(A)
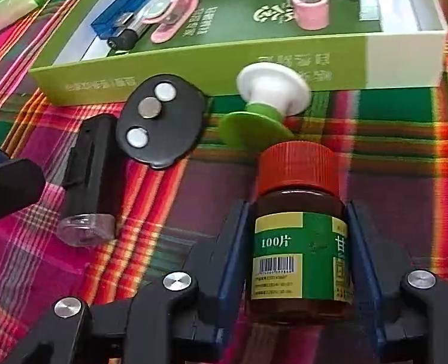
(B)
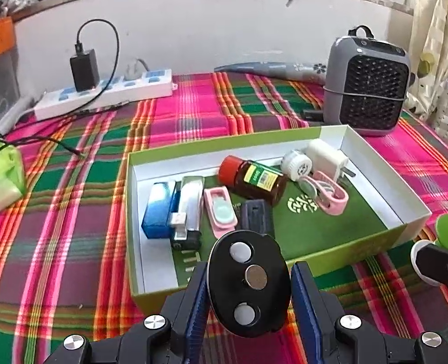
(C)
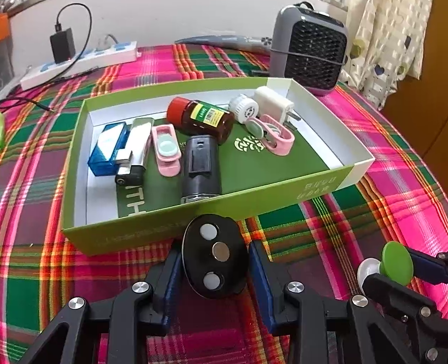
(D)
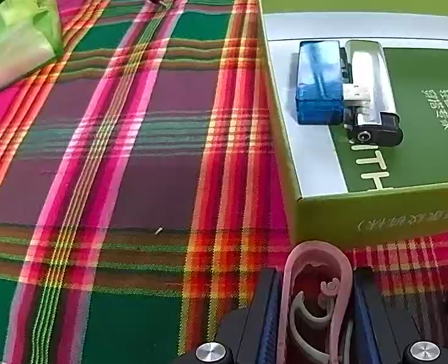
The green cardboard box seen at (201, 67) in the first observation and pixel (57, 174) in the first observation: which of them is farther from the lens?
Ranking the green cardboard box seen at (201, 67) in the first observation and pixel (57, 174) in the first observation by depth, the farther comes out as pixel (57, 174) in the first observation.
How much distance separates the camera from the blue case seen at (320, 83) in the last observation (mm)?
The camera depth at the blue case seen at (320, 83) in the last observation is 167 millimetres.
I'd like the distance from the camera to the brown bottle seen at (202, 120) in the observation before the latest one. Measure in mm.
The brown bottle seen at (202, 120) in the observation before the latest one appears at a camera distance of 174 millimetres.
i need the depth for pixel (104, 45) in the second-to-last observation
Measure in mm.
The distance between the camera and pixel (104, 45) in the second-to-last observation comes out to 316 millimetres.
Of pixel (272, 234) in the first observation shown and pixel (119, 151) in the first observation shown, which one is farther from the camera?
Depth comparison of pixel (119, 151) in the first observation shown and pixel (272, 234) in the first observation shown: the farther is pixel (119, 151) in the first observation shown.
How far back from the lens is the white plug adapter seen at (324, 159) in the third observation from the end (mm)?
The camera depth at the white plug adapter seen at (324, 159) in the third observation from the end is 250 millimetres.
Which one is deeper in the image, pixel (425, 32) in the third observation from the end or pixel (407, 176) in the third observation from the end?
Depth comparison of pixel (407, 176) in the third observation from the end and pixel (425, 32) in the third observation from the end: the farther is pixel (425, 32) in the third observation from the end.
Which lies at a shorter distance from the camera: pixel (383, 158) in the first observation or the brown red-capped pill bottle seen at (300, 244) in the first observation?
Comparing pixel (383, 158) in the first observation with the brown red-capped pill bottle seen at (300, 244) in the first observation, the nearer to the camera is the brown red-capped pill bottle seen at (300, 244) in the first observation.
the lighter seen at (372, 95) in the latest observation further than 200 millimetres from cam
nope
